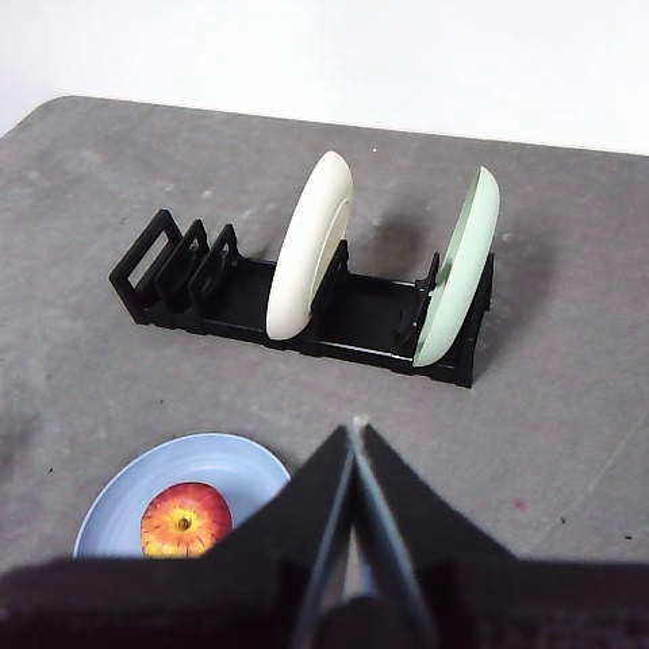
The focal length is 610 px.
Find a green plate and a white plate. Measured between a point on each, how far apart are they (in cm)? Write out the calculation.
Green plate: pixel (457, 271), depth ≈ 48.9 cm
White plate: pixel (308, 265), depth ≈ 53.7 cm
Difference in the image plane ≈ 12.4 cm
Depth difference = 53.7 - 48.9 = 4.8 cm
Straight-line distance = √(difference in the image plane² + depth difference²) = √(12.4² + 4.8²) = 13.3 cm
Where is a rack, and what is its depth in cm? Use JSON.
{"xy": [360, 326], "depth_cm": 67.0}
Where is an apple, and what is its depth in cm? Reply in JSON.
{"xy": [188, 521], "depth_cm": 50.5}
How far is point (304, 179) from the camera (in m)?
0.859
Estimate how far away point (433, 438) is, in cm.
58.5
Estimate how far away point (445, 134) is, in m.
0.892
